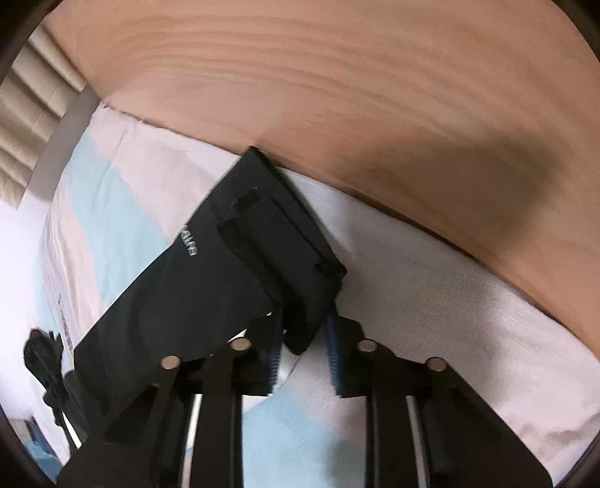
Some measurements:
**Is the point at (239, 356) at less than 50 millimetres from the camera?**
No.

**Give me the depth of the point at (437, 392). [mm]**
Approx. 49 millimetres.

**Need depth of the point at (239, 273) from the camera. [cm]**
Approx. 12.7 centimetres.

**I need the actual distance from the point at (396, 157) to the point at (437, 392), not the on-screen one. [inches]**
Approx. 3.9 inches.

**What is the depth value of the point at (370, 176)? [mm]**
Approx. 110 millimetres.

